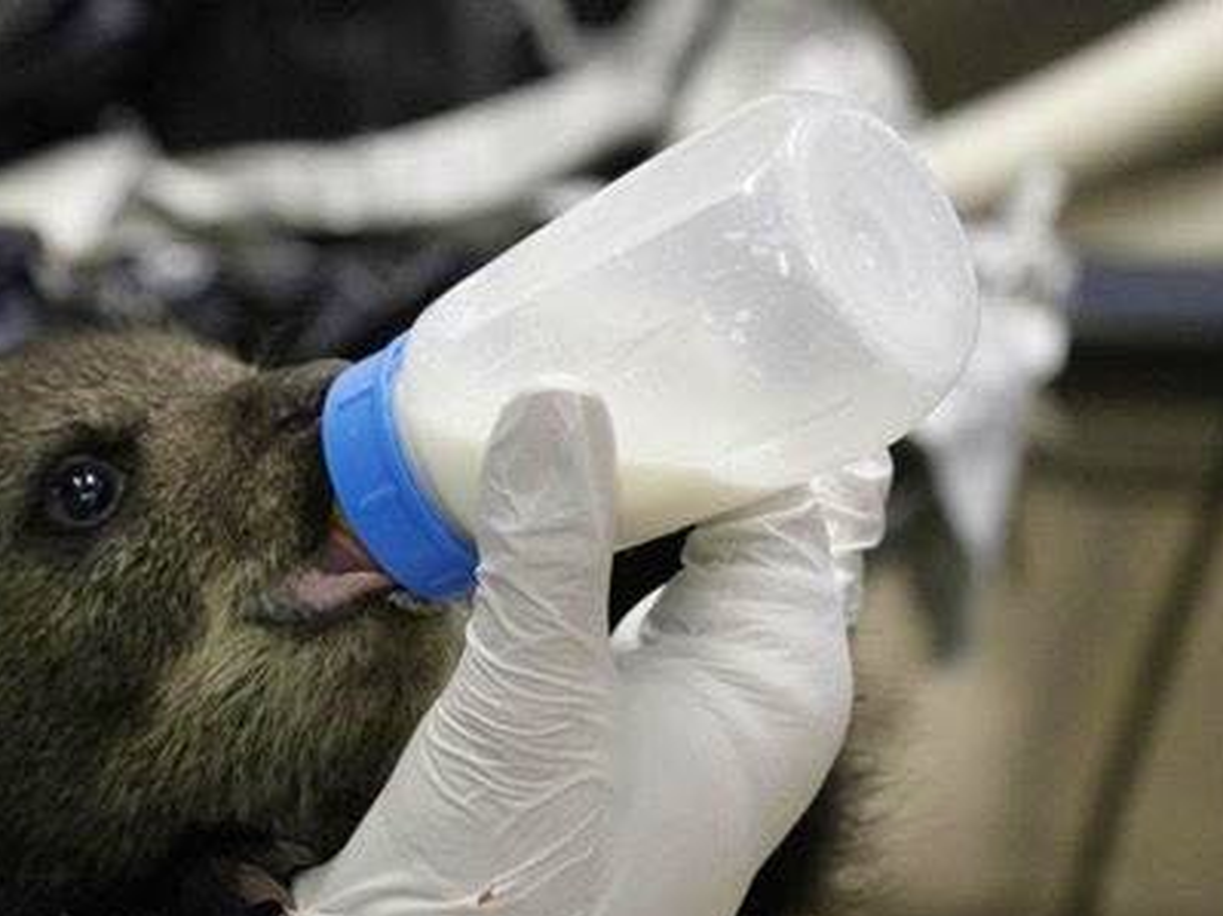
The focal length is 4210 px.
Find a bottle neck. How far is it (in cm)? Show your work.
Pixel: (390, 482)
Opposite edges: (347, 369), (433, 598)
Apparent size = sqrt((433 - 347)**2 + (598 - 369)**2) = 245 px
Actual size ~ 4.8 cm
Depth = focal length * actual size / apparent size = 4210 * 4.8 / 245 = 82.5 cm
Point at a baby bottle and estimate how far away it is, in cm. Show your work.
Pixel: (678, 332)
Opposite edges: (335, 485), (954, 215)
Apparent size = sqrt((954 - 335)**2 + (485 - 215)**2) = 675 px
Actual size ~ 12.8 cm
Depth = focal length * actual size / apparent size = 4210 * 12.8 / 675 = 79.8 cm
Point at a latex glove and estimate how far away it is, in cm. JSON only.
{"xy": [537, 840], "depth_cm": 78.4}
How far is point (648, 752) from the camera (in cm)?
79.7
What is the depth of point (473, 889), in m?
0.784
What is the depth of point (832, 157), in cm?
78.1
